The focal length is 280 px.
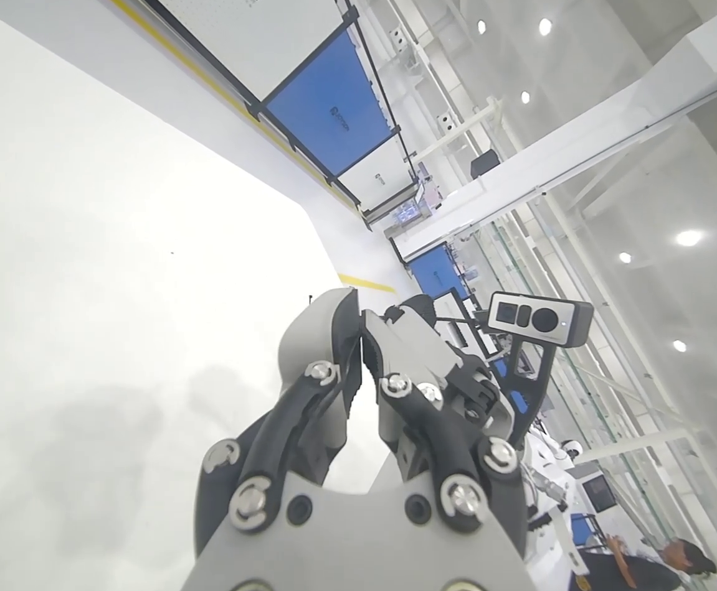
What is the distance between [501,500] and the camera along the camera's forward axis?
0.061 meters

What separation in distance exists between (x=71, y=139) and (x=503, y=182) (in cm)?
345.6

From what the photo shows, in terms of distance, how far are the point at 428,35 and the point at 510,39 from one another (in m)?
1.104

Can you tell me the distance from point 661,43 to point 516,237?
7.191 feet

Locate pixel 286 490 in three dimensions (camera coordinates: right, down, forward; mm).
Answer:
(-17, 44, 63)

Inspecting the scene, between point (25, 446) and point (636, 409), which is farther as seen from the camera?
point (636, 409)

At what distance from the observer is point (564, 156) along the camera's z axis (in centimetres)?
272.4

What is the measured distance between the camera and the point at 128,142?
0.290m

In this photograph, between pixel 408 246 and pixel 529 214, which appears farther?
pixel 529 214

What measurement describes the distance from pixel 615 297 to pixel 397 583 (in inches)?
202.88

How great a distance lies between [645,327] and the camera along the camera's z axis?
3.644m

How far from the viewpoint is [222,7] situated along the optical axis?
3.840 feet

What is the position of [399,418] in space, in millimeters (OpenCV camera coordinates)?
(12, 36, 82)

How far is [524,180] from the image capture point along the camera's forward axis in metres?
2.900

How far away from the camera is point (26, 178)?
0.643 ft

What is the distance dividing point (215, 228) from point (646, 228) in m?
4.431

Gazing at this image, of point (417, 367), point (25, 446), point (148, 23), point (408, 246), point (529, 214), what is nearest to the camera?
point (417, 367)

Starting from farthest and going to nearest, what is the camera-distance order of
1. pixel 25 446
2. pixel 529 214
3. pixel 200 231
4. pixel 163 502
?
pixel 529 214, pixel 200 231, pixel 163 502, pixel 25 446

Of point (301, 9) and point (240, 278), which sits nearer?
point (240, 278)

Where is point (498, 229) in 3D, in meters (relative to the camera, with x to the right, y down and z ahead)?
(2.091, -0.990, 4.196)

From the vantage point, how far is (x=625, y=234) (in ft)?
11.159

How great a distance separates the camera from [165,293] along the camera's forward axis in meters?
0.258

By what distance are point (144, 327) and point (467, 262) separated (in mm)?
4421
